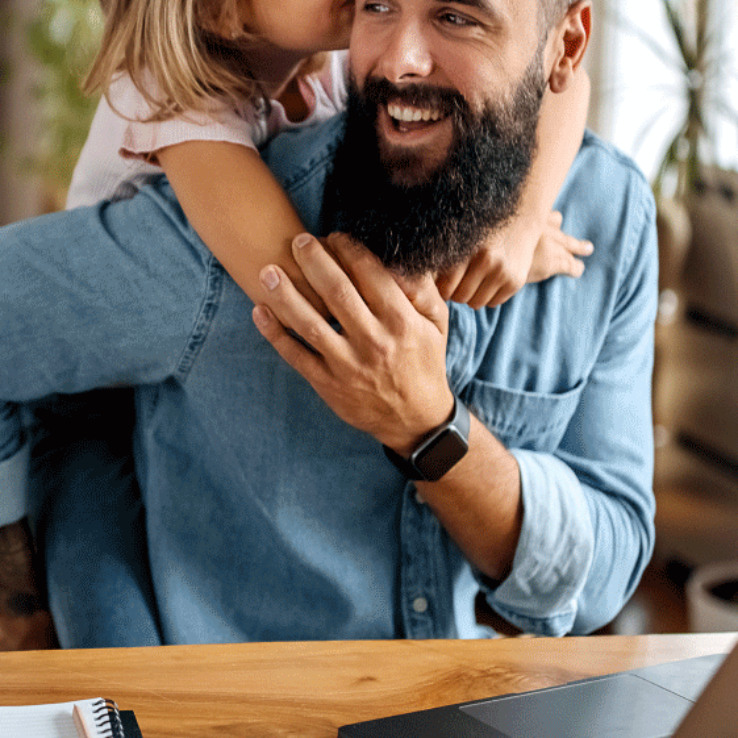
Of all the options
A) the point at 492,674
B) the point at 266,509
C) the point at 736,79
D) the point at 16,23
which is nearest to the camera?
the point at 492,674

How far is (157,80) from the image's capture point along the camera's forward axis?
1.41 metres

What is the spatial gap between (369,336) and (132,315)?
0.23 metres

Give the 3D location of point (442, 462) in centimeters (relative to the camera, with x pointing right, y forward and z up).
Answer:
(6, 125, -7)

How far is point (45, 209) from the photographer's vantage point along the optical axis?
5046 millimetres

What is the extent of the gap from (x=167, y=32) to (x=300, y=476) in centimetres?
42

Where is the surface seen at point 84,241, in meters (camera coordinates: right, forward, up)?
(-0.24, 1.31, 0.11)

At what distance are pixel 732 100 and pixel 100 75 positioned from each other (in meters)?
2.63

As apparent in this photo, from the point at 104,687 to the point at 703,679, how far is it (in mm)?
431

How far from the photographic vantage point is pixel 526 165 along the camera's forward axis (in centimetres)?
138

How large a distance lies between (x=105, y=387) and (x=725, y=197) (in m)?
2.46

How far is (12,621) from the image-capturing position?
1.50 meters

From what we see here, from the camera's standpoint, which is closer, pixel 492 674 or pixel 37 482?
pixel 492 674

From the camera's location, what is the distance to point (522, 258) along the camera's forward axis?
4.40 ft

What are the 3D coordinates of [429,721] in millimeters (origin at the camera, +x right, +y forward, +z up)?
(40, 1042, -234)

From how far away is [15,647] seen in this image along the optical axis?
1.52 meters

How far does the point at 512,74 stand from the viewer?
1.33 meters

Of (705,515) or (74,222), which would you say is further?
(705,515)

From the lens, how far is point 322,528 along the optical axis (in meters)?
1.39

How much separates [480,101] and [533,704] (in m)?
0.51

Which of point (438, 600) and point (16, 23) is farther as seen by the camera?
point (16, 23)

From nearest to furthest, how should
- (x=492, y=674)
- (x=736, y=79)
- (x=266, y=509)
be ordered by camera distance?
(x=492, y=674) → (x=266, y=509) → (x=736, y=79)

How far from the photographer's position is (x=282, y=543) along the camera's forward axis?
1383 mm
